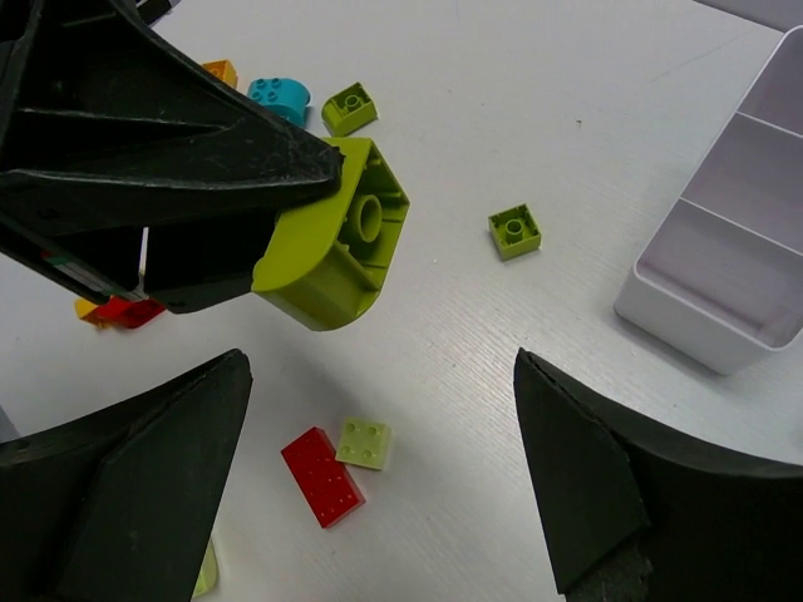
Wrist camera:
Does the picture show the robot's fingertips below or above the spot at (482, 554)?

Above.

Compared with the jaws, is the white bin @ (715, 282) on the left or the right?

Right.

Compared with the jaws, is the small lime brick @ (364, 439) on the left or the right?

Left.

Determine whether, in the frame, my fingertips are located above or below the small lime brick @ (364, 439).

Above.

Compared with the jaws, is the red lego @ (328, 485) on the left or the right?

Left.

